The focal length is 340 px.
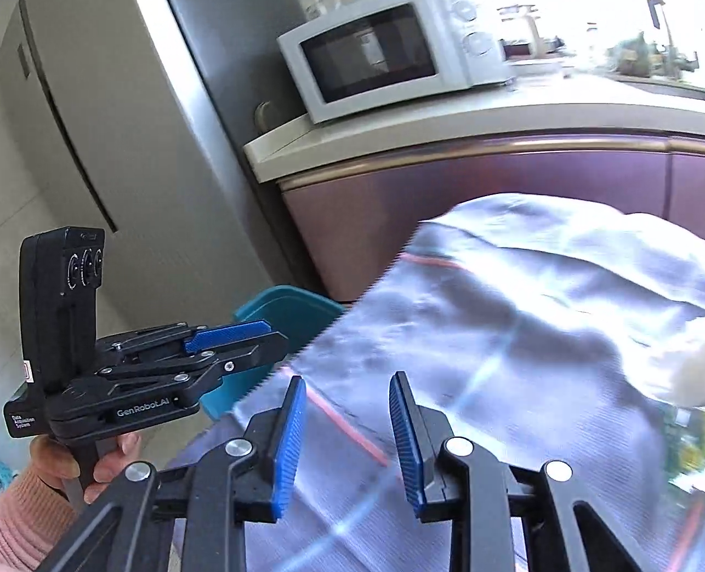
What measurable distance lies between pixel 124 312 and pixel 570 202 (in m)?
1.421

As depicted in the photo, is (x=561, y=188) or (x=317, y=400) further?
(x=561, y=188)

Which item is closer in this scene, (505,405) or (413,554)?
(413,554)

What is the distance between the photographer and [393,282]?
291 mm

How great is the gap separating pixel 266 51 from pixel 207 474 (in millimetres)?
884

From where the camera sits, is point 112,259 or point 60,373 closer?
point 60,373

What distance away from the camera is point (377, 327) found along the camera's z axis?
255mm

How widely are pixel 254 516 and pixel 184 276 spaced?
0.833 metres

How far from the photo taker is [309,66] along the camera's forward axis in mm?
642

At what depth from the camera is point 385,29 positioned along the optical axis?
53.3 centimetres

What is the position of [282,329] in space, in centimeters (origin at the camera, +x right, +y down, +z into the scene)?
(-10.4, 6.4, 49.0)

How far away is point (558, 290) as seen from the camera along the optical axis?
20.9cm

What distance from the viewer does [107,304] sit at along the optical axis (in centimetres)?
112.1

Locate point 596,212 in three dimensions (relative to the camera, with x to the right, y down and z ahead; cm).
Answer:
(22.7, -7.2, 24.9)

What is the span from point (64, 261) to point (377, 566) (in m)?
0.211

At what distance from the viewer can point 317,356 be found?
25.1cm

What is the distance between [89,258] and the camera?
139 millimetres
